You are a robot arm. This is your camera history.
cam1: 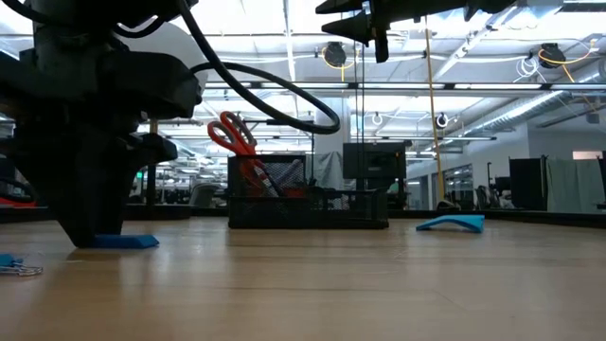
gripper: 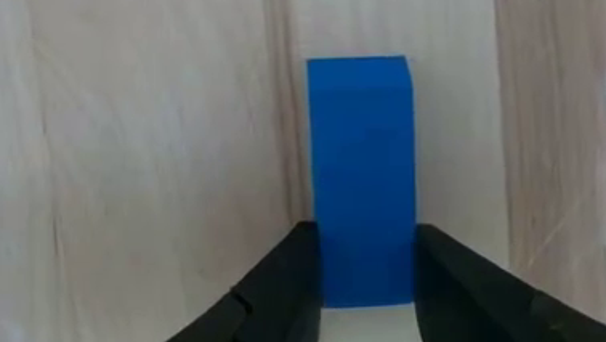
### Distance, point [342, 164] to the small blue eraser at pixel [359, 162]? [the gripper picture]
0.3 centimeters

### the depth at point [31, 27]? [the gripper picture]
8.5 centimeters

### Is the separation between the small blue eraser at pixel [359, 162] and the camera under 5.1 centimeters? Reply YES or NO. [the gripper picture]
NO

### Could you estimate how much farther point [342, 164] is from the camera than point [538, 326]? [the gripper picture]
2.5 centimeters

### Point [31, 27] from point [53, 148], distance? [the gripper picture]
2.0 centimeters

